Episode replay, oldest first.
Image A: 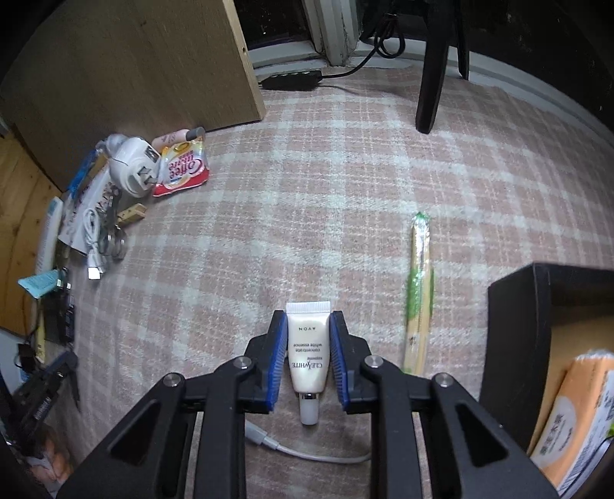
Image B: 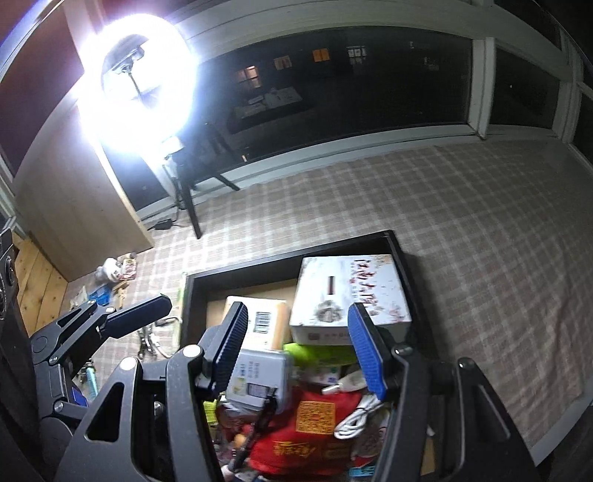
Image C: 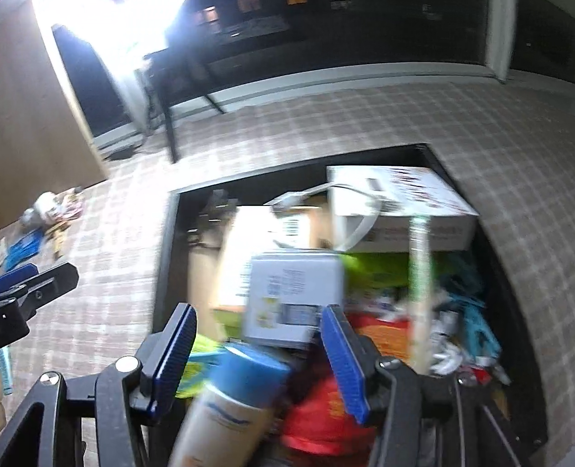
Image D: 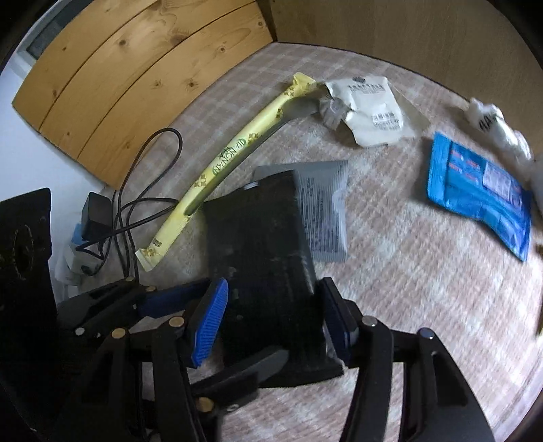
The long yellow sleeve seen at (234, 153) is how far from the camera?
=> Around 17.1 centimetres
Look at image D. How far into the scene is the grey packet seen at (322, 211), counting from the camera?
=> Around 12.8 centimetres
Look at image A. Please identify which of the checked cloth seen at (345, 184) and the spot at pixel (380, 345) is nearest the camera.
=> The spot at pixel (380, 345)
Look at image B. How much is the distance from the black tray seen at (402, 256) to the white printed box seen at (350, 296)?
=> Around 9.6 centimetres
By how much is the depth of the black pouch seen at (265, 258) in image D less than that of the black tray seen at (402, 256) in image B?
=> 14.6 centimetres
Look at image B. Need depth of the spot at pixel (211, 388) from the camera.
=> Around 6.3 centimetres
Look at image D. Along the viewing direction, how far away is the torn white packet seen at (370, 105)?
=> Around 13.8 centimetres
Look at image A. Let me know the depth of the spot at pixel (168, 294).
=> Around 15.6 centimetres
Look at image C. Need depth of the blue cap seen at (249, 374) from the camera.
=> Around 14.8 centimetres
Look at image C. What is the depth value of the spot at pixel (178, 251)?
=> Around 28.0 centimetres
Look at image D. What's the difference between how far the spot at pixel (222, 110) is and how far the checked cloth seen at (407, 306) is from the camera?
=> Around 11.6 centimetres
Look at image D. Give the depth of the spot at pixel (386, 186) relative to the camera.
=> Around 12.7 centimetres
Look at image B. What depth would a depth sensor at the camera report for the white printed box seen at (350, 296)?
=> Around 23.4 centimetres
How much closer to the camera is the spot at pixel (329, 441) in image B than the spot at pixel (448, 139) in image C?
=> 21.5 centimetres
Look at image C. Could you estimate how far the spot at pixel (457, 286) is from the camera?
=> Around 22.2 centimetres
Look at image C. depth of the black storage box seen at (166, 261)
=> Around 25.2 centimetres
